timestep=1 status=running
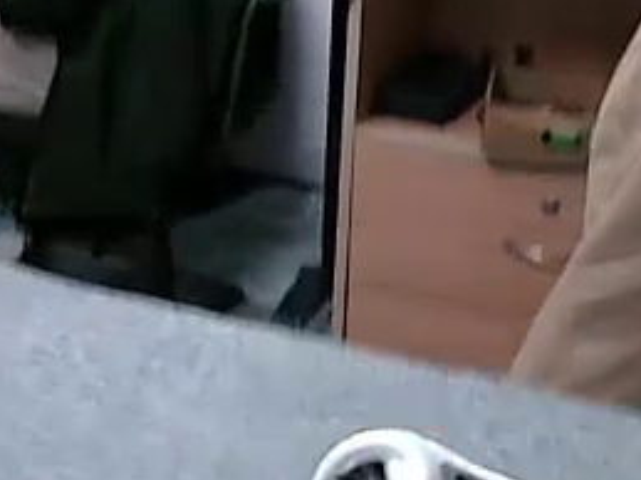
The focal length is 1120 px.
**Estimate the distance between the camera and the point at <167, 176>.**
1.62 metres

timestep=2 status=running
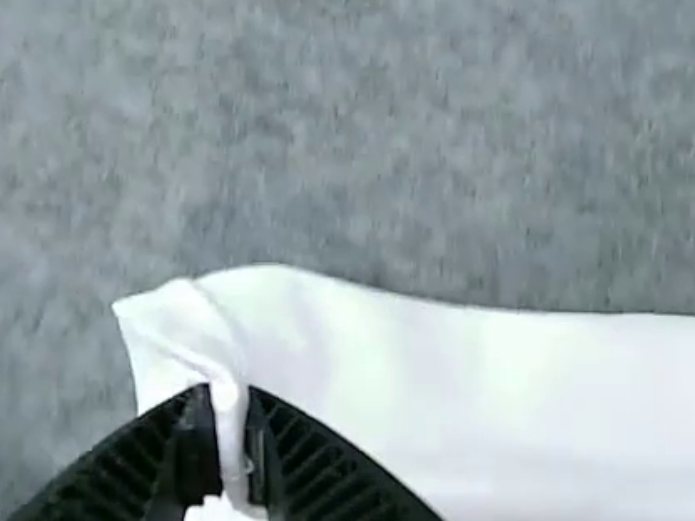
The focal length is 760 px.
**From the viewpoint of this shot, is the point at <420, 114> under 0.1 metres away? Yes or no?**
no

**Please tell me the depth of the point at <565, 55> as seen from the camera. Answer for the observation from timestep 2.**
0.25 metres

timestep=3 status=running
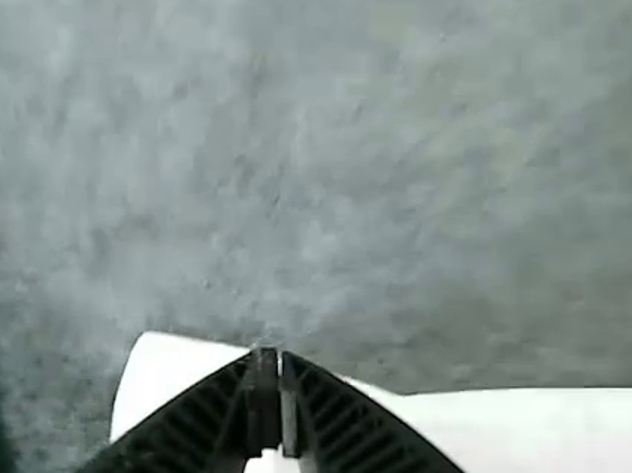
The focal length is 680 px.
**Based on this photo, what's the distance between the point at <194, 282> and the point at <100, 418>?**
0.04 metres

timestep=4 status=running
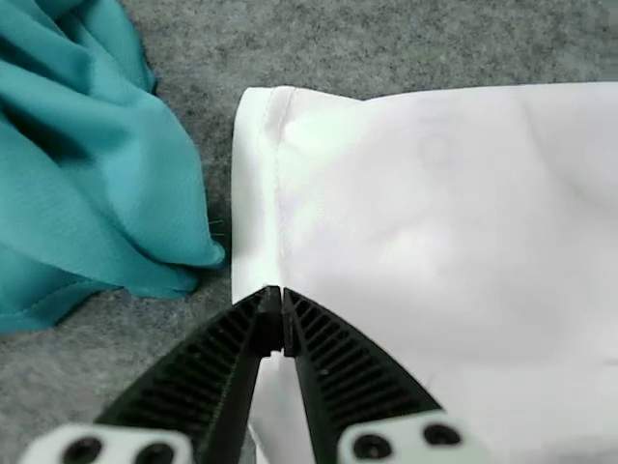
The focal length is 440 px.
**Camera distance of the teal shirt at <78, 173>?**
0.12 metres

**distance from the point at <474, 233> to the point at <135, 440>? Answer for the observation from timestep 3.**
0.09 metres

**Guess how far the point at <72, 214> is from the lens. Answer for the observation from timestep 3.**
0.15 metres

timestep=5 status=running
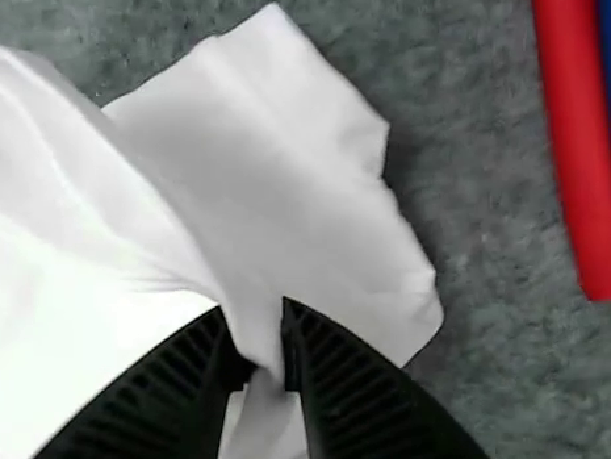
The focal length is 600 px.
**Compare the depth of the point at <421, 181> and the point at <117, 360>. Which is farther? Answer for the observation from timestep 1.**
the point at <421, 181>

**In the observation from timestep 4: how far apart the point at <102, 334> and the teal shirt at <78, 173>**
0.06 metres

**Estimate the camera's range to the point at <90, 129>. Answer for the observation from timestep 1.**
1.59 metres

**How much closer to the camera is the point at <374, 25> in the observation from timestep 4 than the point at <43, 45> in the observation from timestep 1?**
1.40 metres

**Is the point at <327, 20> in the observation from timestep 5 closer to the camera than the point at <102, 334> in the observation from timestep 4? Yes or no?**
no

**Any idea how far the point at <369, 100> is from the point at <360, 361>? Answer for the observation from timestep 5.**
0.10 metres

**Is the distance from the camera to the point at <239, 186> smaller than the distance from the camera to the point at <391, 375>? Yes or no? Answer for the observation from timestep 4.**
no

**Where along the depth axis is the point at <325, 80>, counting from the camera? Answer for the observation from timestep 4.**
0.17 metres

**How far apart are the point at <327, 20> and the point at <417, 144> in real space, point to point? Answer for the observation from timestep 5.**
0.05 metres

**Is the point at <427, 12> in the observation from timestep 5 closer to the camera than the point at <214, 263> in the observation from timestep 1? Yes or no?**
yes

